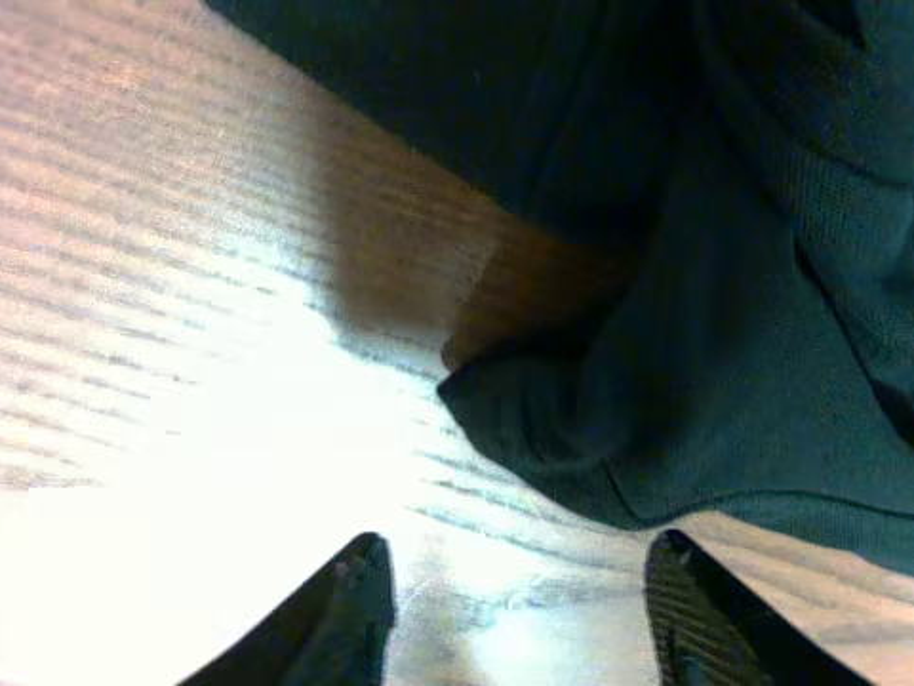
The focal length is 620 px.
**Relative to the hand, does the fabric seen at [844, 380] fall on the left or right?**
right

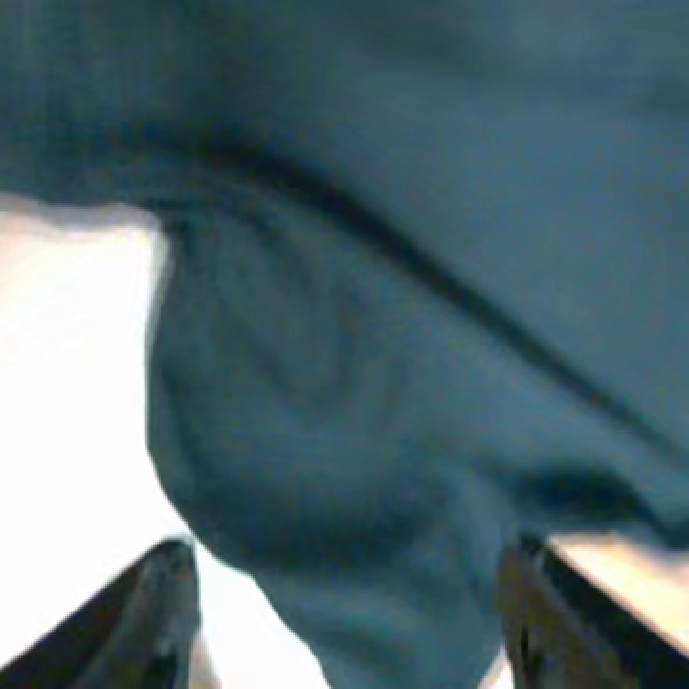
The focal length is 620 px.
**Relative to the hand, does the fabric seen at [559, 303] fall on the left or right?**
right

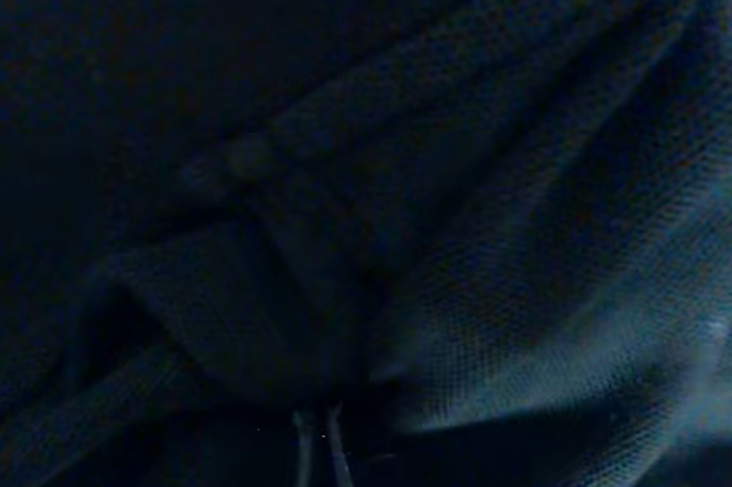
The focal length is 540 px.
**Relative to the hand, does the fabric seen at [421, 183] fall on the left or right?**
right

